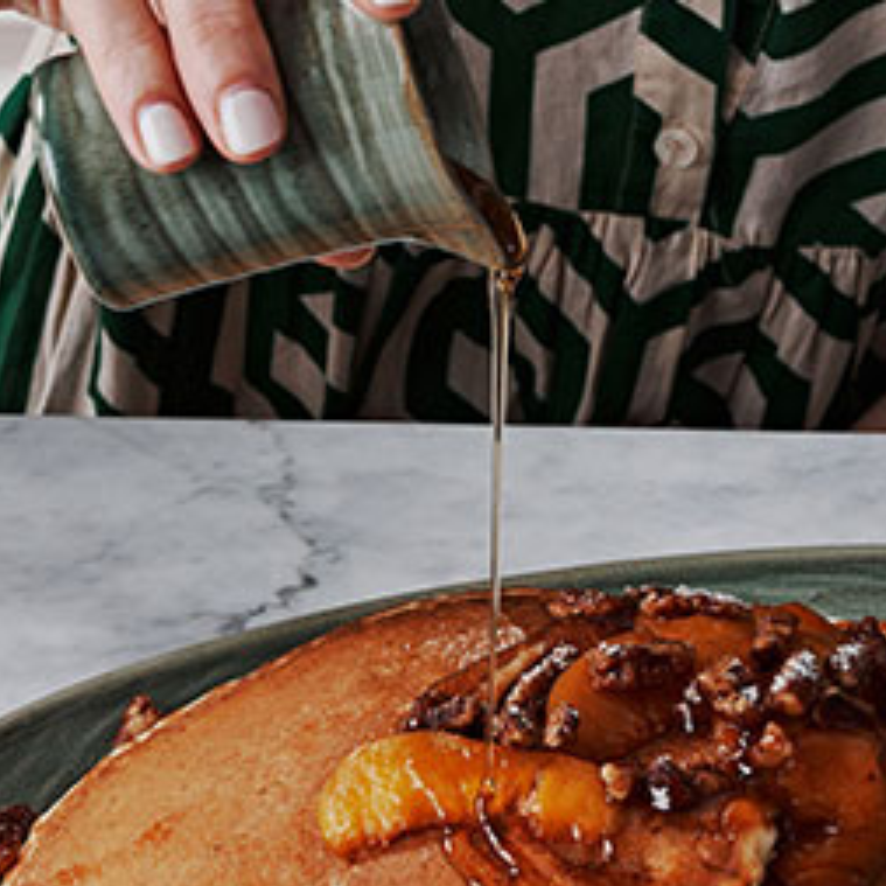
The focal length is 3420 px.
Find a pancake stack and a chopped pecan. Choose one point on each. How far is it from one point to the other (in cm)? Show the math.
Pancake stack: at (656, 884), depth ≈ 67.9 cm
Chopped pecan: at (639, 667), depth ≈ 71.7 cm
Difference across the image ≈ 4.3 cm
Depth difference = 71.7 - 67.9 = 3.8 cm
Straight-line distance = √(difference across the image² + depth difference²) = √(4.3² + 3.8²) = 5.7 cm
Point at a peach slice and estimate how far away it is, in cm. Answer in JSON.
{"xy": [457, 793], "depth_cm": 69.9}
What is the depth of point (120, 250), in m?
0.685
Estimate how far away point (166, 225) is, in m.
0.682
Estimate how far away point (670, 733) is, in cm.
71.5
